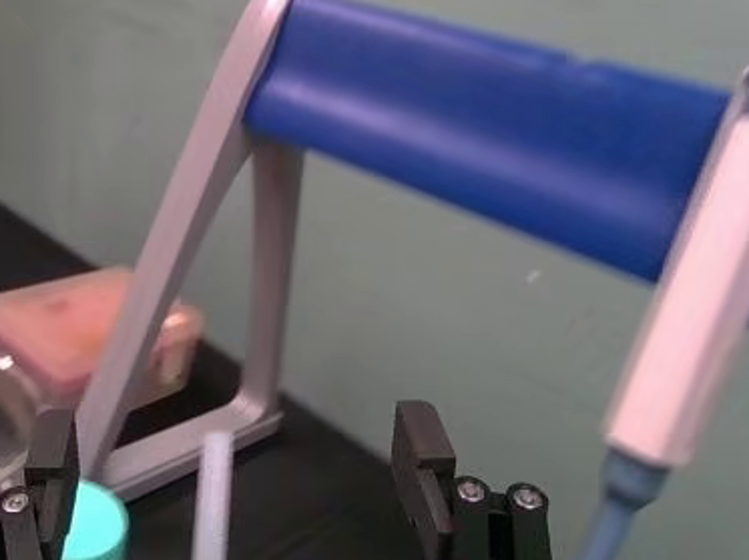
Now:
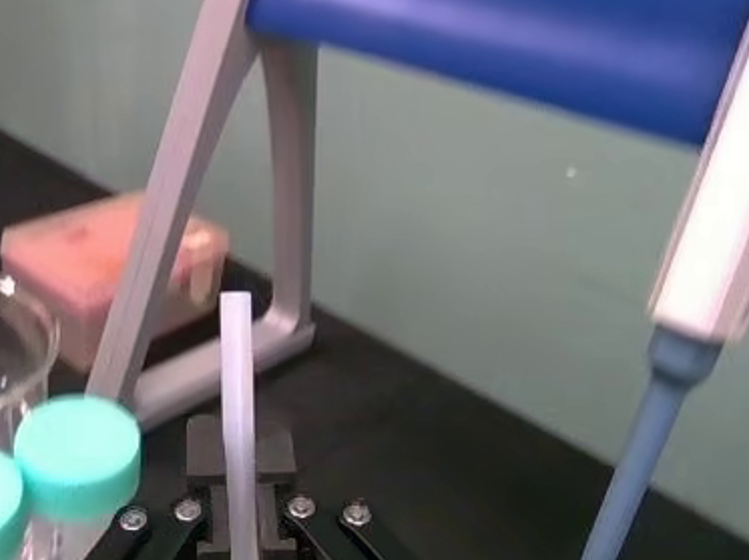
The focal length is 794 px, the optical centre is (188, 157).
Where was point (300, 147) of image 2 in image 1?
[282, 241]
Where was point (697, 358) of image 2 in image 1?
[647, 480]
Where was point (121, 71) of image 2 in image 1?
[102, 140]
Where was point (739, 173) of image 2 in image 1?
[689, 315]
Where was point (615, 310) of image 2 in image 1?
[567, 417]
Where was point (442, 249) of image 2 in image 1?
[404, 344]
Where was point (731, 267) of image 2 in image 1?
[679, 400]
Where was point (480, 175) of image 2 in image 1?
[445, 275]
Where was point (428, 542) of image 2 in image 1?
out of view
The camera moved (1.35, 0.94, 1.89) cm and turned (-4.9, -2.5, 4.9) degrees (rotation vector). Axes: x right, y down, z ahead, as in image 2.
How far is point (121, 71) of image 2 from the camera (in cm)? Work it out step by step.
Same point in image 1: (102, 140)
Lens distortion: small
With the camera's turn undone = (102, 140) rotated by (4.9, 2.5, -4.9) degrees = (132, 78)
Parallax in x = 132 - 121 = 11 px
Pixels from centre = 132 - 188 = -56 px
Depth = (focal length * move right - pixels from centre * move ahead) / parallax = (794 * 1.35 - (-56) * 1.89) / 11 = (1071.9 - (-105.84)) / 11 = 1177.74 / 11 = 107.1 cm
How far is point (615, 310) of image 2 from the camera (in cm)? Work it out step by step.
Same point in image 1: (567, 417)
Lens distortion: small
With the camera's turn undone = (567, 417) rotated by (4.9, 2.5, -4.9) degrees = (619, 314)
Parallax in x = 619 - 615 = 4 px, too small to triangulate
Estimated depth ≈ 64.8 cm
